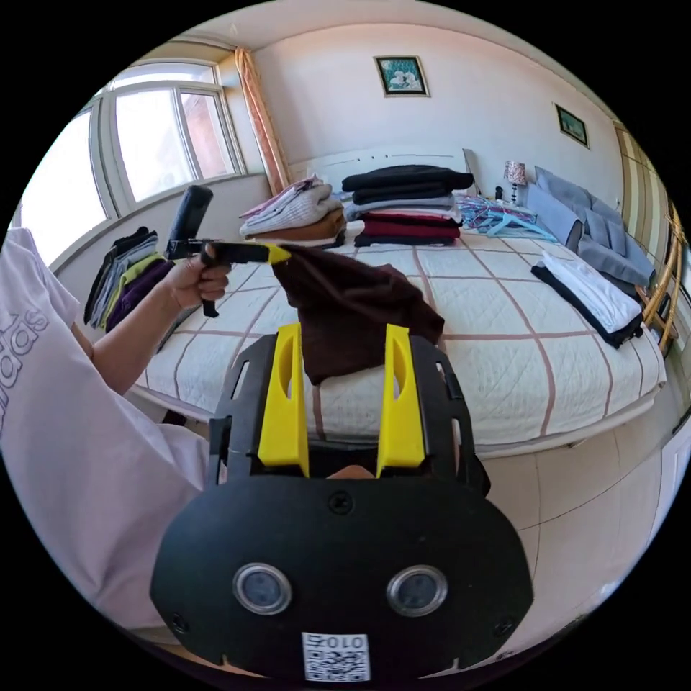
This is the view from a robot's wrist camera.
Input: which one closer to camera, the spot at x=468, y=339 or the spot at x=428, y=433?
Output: the spot at x=428, y=433
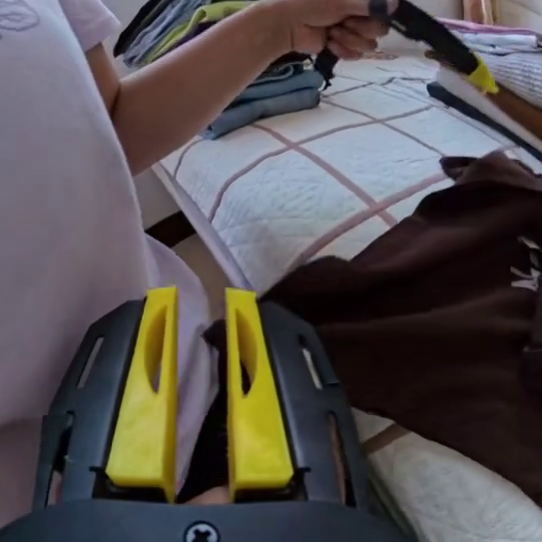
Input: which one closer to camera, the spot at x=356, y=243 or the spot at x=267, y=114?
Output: the spot at x=356, y=243
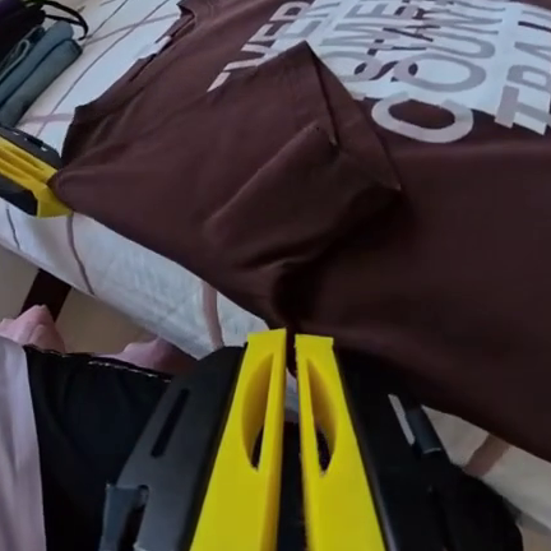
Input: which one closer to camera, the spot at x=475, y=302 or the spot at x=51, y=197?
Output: the spot at x=475, y=302
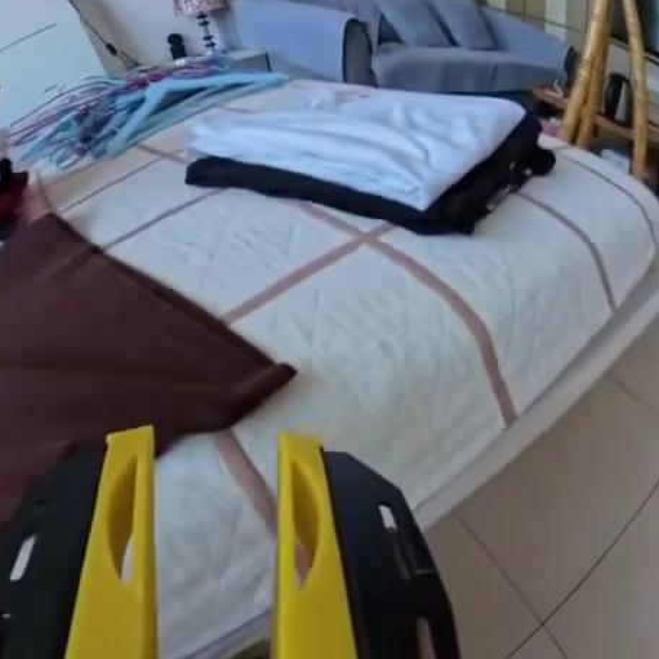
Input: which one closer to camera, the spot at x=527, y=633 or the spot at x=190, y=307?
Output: the spot at x=190, y=307
